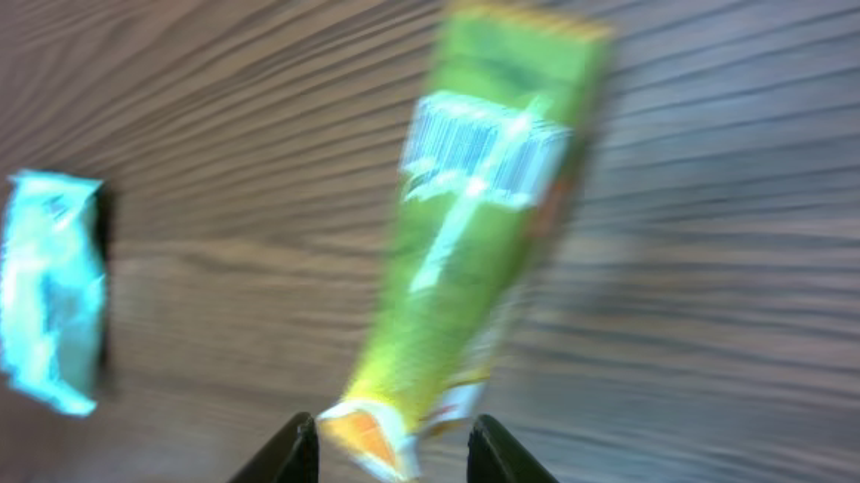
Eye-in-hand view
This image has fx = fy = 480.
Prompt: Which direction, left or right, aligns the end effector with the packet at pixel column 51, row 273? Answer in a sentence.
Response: To center on the packet at pixel column 51, row 273, the arm must translate left.

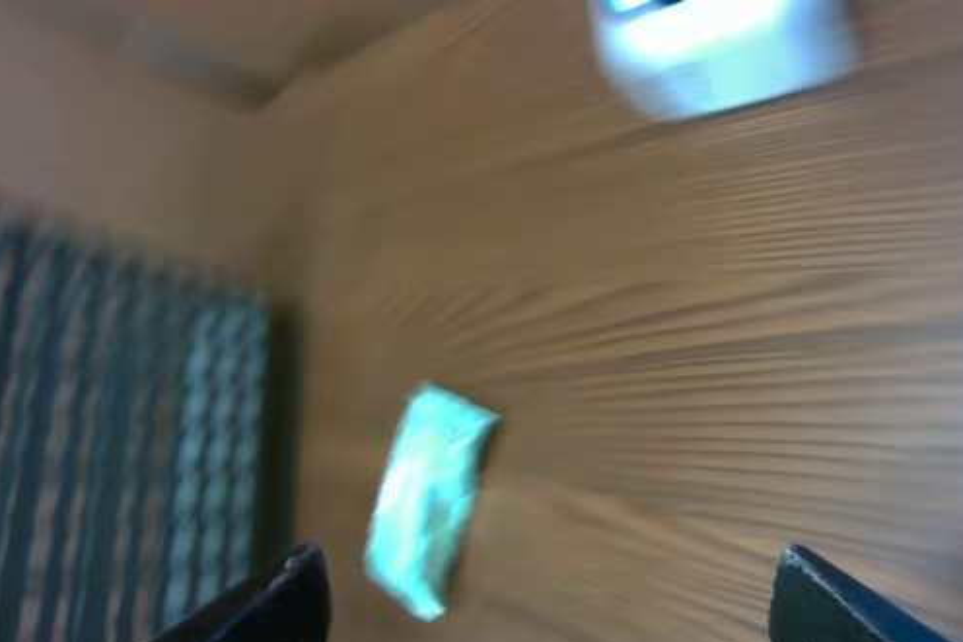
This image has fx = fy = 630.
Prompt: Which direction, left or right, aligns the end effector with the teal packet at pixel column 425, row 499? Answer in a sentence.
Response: To center on the teal packet at pixel column 425, row 499, the arm must translate left.

